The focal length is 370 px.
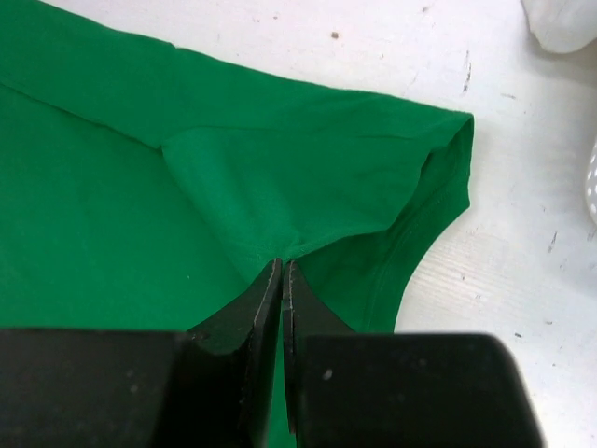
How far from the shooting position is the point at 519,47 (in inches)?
10.74

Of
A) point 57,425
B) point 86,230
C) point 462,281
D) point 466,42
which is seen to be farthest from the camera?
point 86,230

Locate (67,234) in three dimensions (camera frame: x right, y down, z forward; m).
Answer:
(-0.205, 0.005, 0.321)

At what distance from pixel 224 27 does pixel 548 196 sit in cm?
29.5

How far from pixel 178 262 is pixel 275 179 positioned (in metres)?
0.11

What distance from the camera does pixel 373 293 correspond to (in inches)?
10.35

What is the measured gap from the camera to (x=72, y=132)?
0.33m

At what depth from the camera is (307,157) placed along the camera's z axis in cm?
27.7

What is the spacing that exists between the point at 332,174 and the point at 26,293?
288 millimetres

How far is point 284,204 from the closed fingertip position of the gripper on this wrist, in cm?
12.5

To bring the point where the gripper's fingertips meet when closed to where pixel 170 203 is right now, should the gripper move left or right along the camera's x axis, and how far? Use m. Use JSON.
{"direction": "left", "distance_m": 0.102}

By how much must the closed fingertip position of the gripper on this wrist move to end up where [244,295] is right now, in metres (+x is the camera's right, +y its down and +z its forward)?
(-0.010, 0.003, -0.042)

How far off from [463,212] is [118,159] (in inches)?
11.32

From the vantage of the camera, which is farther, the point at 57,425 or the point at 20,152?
the point at 20,152

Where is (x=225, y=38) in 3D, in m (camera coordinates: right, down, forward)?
(-0.065, -0.168, 0.319)

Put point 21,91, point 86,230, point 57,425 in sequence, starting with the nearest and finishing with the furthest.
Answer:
point 57,425, point 86,230, point 21,91

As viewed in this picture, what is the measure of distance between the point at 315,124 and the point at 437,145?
0.09 metres

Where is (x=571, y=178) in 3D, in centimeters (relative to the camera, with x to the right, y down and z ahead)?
(19.2, -3.6, 25.5)

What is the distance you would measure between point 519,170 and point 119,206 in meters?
0.32

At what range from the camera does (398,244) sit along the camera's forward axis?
0.863 feet

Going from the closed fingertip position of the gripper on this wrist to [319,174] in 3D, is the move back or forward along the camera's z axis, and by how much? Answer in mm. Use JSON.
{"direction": "forward", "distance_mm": 123}

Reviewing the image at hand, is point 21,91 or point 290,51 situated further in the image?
point 21,91

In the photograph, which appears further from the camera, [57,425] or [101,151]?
[101,151]

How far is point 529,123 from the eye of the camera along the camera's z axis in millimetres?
264

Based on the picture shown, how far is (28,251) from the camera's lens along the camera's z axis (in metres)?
0.33

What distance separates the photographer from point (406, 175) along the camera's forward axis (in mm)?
256

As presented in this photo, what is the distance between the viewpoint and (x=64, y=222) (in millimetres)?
322
